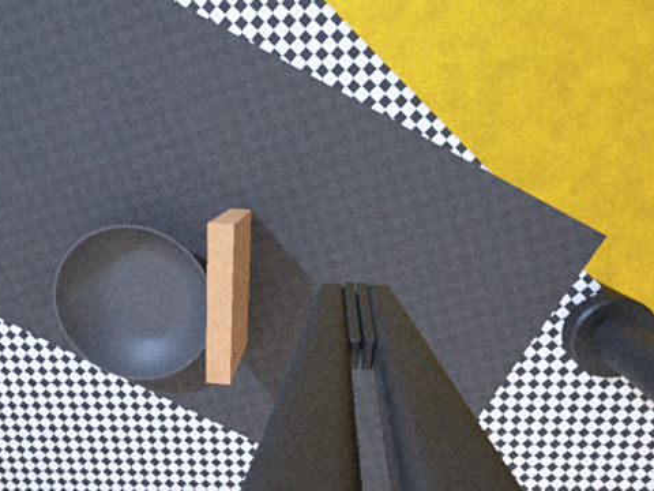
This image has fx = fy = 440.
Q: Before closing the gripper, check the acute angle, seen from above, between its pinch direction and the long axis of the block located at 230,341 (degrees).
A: 88 degrees
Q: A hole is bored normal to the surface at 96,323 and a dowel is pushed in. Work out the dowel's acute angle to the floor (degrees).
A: 53 degrees
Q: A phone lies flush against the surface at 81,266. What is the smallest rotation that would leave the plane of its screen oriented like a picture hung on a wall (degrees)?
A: 45 degrees
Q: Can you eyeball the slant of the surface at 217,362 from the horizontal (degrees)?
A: 0 degrees
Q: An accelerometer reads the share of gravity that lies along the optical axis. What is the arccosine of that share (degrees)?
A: 13 degrees
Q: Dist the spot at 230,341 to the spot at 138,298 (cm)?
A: 14.7 cm
